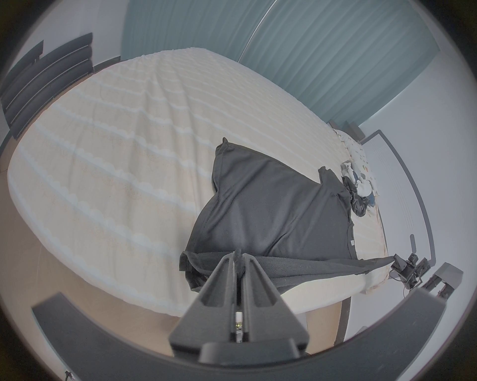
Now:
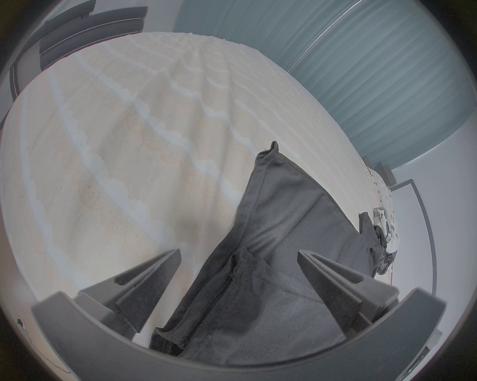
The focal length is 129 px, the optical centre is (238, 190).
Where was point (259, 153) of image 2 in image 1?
[217, 147]
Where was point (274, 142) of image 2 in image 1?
[224, 138]
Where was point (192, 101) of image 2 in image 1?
[167, 126]
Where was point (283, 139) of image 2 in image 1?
[233, 131]
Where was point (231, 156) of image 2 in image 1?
[200, 154]
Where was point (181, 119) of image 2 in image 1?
[165, 141]
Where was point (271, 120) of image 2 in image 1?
[223, 120]
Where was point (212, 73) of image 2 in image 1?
[172, 97]
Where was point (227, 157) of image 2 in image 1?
[197, 155]
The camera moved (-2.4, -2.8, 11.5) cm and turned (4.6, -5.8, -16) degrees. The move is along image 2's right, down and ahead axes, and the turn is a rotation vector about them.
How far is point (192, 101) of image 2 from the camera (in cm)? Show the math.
Match in image 1: (167, 126)
Lens distortion: too large to triangulate
Depth ≈ 15.3 cm
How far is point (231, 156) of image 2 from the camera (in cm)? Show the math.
Match in image 1: (200, 154)
Lens distortion: small
Corrected for the turn = (200, 154) rotated by (-4.6, 5.8, 16) degrees = (224, 159)
Shift in x = 224 − 231 = -7 px, too small to triangulate
Depth ≈ 15.1 cm
